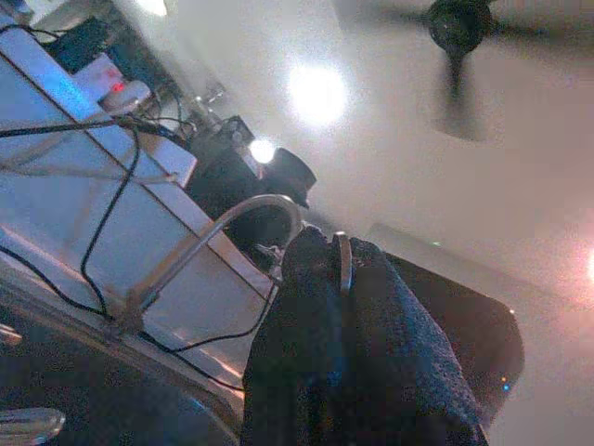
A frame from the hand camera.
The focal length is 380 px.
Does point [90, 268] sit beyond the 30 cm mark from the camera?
yes
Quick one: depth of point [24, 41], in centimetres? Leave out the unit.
40.9
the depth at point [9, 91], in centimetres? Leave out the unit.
41.9
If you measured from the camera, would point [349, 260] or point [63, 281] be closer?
point [349, 260]
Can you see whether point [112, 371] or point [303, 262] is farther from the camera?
point [112, 371]
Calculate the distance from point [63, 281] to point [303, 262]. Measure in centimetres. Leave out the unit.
55.1
